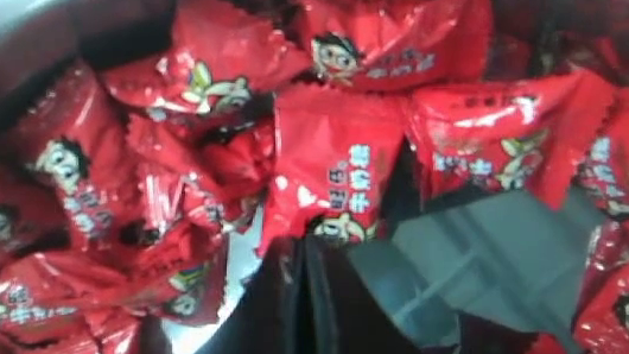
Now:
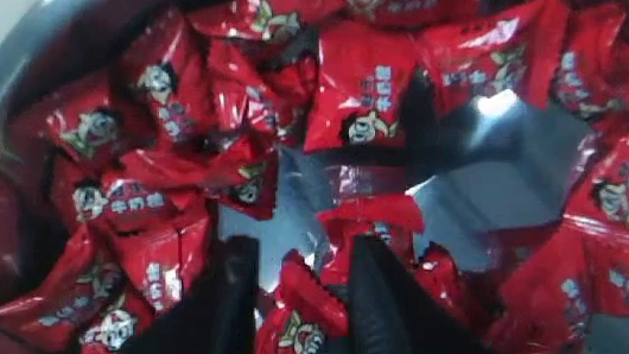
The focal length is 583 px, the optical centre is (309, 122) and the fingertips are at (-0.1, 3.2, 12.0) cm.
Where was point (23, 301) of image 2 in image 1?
out of view
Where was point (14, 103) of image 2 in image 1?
out of view
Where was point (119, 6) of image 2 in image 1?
[9, 62]
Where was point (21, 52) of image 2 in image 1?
out of view
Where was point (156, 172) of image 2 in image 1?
[59, 285]
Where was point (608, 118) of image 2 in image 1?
out of view
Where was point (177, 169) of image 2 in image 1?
[89, 279]
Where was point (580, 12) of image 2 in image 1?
[623, 90]
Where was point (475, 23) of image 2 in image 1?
[483, 94]
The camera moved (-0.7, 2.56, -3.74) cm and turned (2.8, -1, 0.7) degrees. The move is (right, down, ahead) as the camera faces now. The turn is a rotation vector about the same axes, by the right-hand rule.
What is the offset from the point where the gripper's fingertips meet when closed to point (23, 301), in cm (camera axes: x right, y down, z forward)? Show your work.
In image 1: out of view, so can't triangulate
Estimated depth ≈ 16.4 cm
Right of the camera = (x - centre x) × depth / focal length = (23 - 309) × 16.4 / 583 = -8.0 cm
Down from the camera = (y - centre y) × depth / focal length = (301 - 122) × 16.4 / 583 = 5.0 cm
Offset = (right, down, depth) - fingertips = (-8.0, 5.0, 16.4) - (-0.1, 3.2, 12.0) = (-7.9, 1.8, 4.4) cm
Is that point where the fingertips would close? no
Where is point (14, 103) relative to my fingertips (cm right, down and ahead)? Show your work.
In image 1: out of view, so can't triangulate
Estimated depth ≈ 14.8 cm
Right of the camera = (x - centre x) × depth / focal length = (14 - 309) × 14.8 / 583 = -7.5 cm
Down from the camera = (y - centre y) × depth / focal length = (103 - 122) × 14.8 / 583 = -0.5 cm
Offset = (right, down, depth) - fingertips = (-7.5, -0.5, 14.8) - (-0.1, 3.2, 12.0) = (-7.4, -3.7, 2.8) cm
Is that point where the fingertips would close? no
